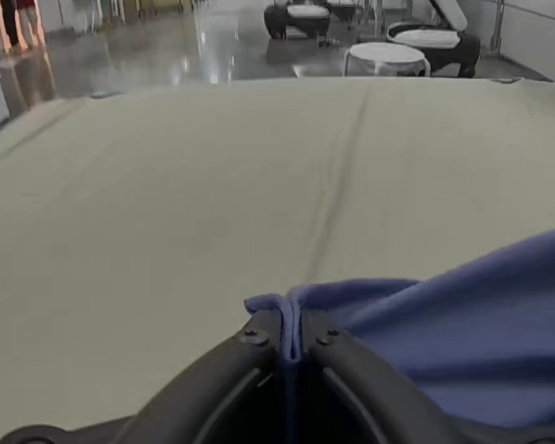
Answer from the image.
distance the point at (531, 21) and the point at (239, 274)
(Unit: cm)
330.2 cm
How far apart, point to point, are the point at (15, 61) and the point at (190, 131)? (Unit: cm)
586.1 cm
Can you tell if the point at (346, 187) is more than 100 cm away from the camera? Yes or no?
no
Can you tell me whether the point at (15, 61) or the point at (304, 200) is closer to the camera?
the point at (304, 200)
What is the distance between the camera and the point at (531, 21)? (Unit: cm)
213.8 cm
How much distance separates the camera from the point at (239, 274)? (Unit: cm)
39.5 cm
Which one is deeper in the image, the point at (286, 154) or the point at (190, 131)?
the point at (190, 131)
